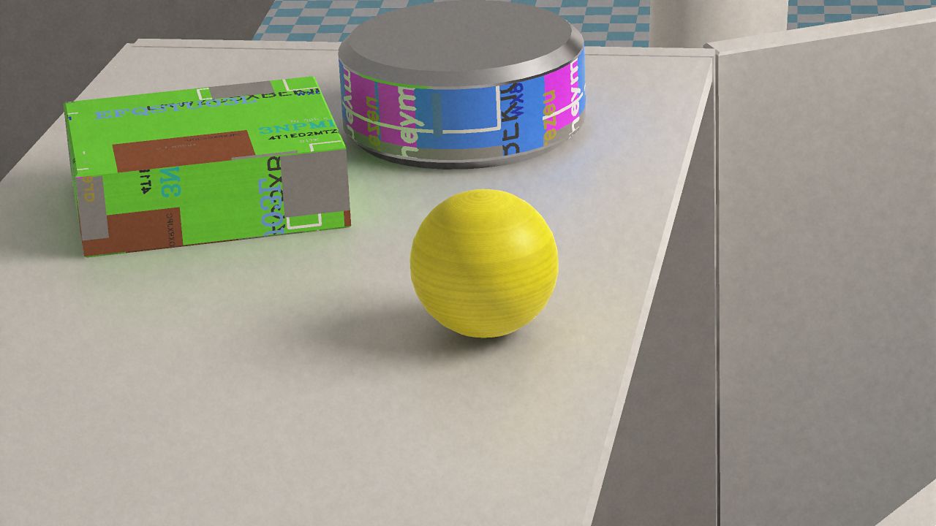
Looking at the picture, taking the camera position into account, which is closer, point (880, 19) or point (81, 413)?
point (81, 413)

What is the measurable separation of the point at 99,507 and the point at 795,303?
1.396 ft

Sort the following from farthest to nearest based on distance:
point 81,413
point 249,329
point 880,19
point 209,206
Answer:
point 880,19
point 209,206
point 249,329
point 81,413

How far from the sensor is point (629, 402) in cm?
103.3

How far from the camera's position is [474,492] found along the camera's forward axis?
0.666 metres

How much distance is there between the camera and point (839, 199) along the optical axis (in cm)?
101.4

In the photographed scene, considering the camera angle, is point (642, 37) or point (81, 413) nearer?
point (81, 413)

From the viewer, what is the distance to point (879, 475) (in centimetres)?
107.1

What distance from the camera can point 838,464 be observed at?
1.062 m

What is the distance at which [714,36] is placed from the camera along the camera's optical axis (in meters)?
1.150

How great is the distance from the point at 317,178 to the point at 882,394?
0.328m

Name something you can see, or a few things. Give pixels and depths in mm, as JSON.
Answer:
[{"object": "can", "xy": [462, 84], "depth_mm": 859}, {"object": "box", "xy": [205, 166], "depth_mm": 813}]

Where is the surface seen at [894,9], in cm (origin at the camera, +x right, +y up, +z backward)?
(29.6, 17.7, -180.4)

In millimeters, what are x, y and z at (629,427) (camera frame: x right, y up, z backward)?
(65, -66, -1037)

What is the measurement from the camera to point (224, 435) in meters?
0.701

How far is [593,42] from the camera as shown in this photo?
176.6 centimetres

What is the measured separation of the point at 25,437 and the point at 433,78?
21.9cm

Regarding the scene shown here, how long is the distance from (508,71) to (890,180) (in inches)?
8.69
